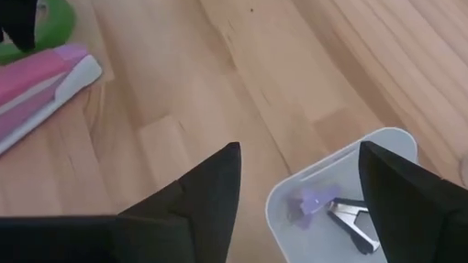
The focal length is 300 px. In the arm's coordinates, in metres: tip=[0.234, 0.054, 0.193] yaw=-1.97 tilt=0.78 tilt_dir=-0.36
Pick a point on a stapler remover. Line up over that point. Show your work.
Stapler remover: at (346, 213)
Spot straight below the gripper: (295, 202)
Offset right in the picture ~ 0.050 m
Offset up in the picture ~ -0.006 m
Picture right, in the arm's axes = (cos(yaw), sin(yaw)) = (cos(-1.97), sin(-1.97)) = (-0.389, -0.921)
Picture up, in the arm's axes = (-sin(yaw), cos(yaw)) = (0.921, -0.389)
Move = offset right * picture right + offset up * picture up = 0.050 * (-0.389, -0.921) + (-0.006) * (0.921, -0.389) = (-0.025, -0.044) m
New position = tip + move = (0.234, 0.054) + (-0.025, -0.044) = (0.209, 0.010) m
Distance to move = sqrt((-0.025)**2 + (-0.044)**2) = 0.051 m
Lined up before the move (within 0.02 m)? 0.051 >= 0.02, so no
